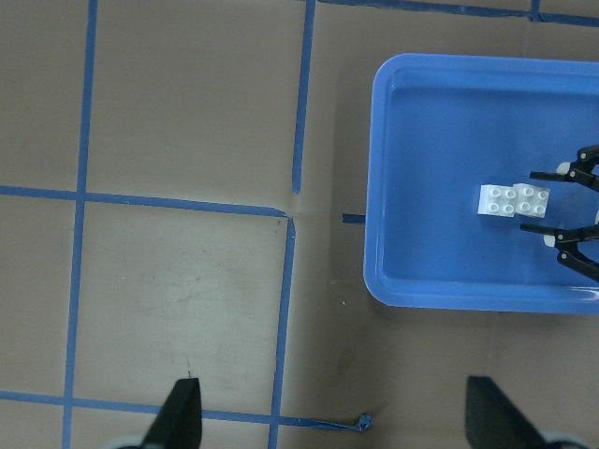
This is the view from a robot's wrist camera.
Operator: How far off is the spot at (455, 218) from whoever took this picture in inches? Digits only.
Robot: 19.0
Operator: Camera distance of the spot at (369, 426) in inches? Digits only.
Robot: 19.7
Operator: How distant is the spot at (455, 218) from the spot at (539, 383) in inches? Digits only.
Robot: 8.5
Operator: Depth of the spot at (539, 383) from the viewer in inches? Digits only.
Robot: 19.4
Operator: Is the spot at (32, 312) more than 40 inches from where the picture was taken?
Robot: no
